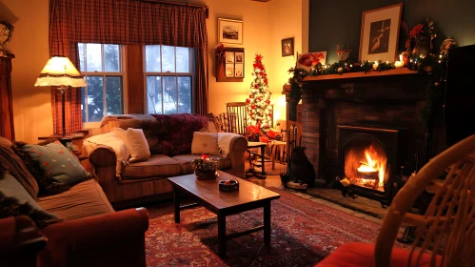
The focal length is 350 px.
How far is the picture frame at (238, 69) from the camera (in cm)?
587.9
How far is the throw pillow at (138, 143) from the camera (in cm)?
381.8
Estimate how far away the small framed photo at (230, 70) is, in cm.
577.7
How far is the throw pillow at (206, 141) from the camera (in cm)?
432.8
